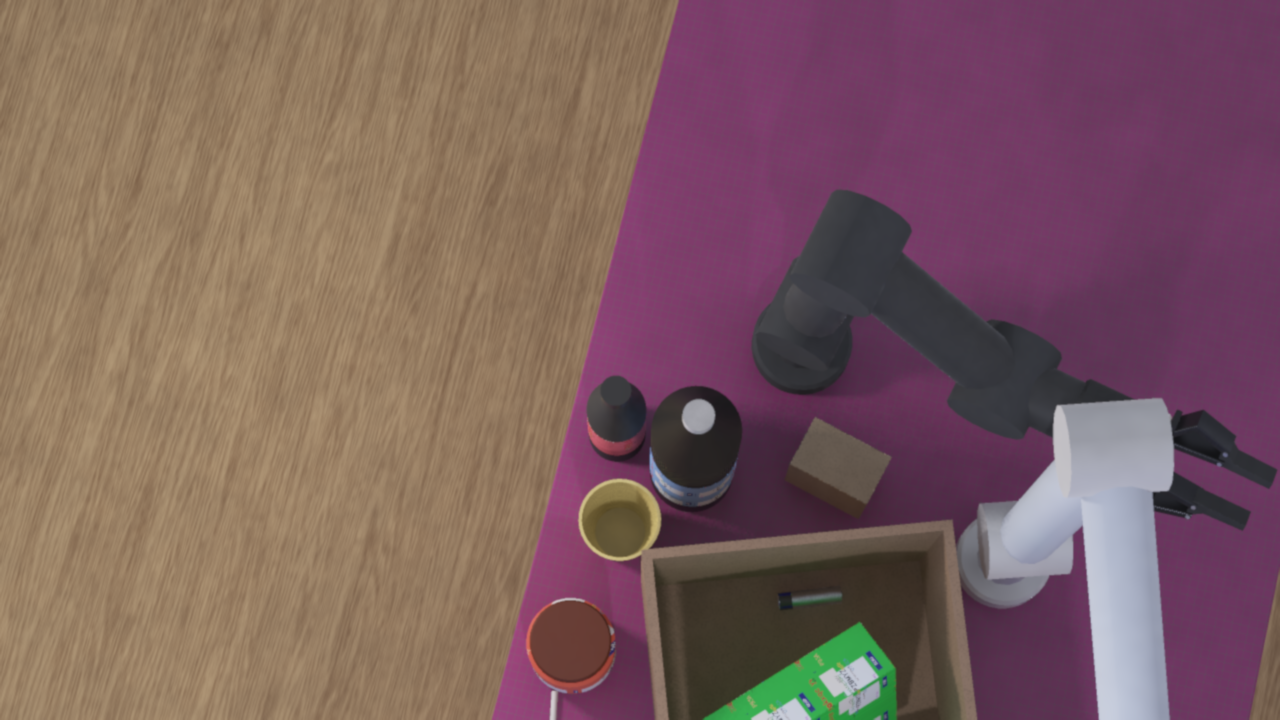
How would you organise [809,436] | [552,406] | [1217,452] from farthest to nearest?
[552,406], [809,436], [1217,452]

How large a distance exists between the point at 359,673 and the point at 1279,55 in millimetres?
1444

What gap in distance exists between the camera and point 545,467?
3.524 meters

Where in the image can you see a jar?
[571, 645]

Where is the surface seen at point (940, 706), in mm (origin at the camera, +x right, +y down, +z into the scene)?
(306, 353, 2663)

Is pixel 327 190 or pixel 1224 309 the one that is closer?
pixel 1224 309

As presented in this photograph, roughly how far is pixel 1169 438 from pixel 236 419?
1.771m

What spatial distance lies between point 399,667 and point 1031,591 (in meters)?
1.079

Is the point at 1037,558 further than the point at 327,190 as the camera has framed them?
No

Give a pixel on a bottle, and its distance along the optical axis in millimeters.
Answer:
(694, 448), 2476 millimeters

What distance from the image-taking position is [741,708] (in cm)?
249.3

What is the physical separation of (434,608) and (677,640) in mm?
841

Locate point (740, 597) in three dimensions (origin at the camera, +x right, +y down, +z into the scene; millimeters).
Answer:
(104, 246, 2714)

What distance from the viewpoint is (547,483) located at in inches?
138.57

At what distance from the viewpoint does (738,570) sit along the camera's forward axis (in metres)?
2.655

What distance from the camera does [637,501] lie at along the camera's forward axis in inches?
105.98

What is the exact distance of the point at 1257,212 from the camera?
280.4 cm

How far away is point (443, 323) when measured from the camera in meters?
3.565

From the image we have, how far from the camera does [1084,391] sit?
2452 millimetres
